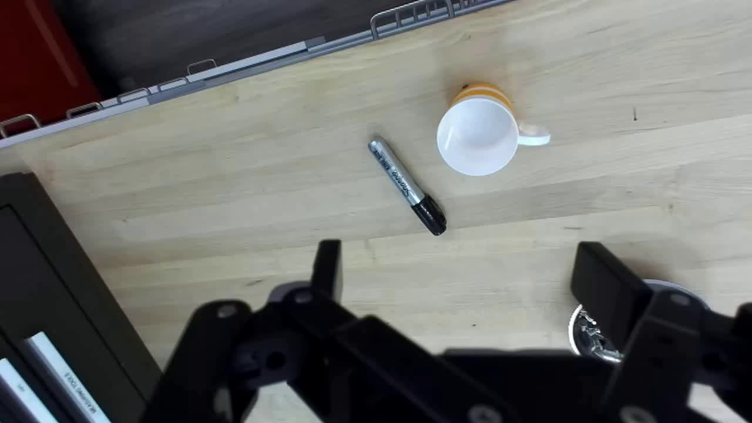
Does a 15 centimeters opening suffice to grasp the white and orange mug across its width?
Yep

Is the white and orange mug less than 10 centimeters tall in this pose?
Yep

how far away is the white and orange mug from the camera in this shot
Roughly 39.4 centimeters

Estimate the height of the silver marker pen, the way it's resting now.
Roughly 2.1 centimeters

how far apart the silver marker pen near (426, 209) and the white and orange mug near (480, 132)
Roughly 13.9 centimeters

